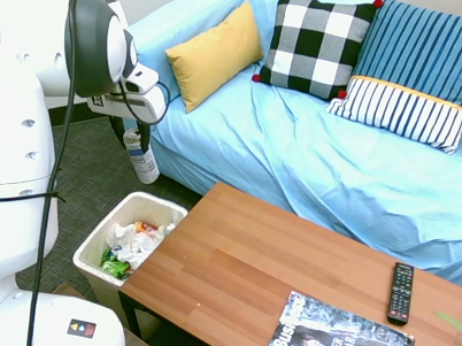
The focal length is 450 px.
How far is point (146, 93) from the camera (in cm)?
95.3
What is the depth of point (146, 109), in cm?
98.4
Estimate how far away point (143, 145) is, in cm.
107.8
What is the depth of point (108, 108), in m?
1.039
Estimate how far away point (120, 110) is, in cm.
102.6
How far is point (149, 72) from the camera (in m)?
0.963
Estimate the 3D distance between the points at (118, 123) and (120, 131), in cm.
2.2
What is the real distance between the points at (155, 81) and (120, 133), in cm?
18.6
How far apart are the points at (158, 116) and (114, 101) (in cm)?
11.4
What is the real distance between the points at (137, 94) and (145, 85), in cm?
3.0
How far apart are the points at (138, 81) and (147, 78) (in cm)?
2.2
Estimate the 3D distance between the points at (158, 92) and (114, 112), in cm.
12.9
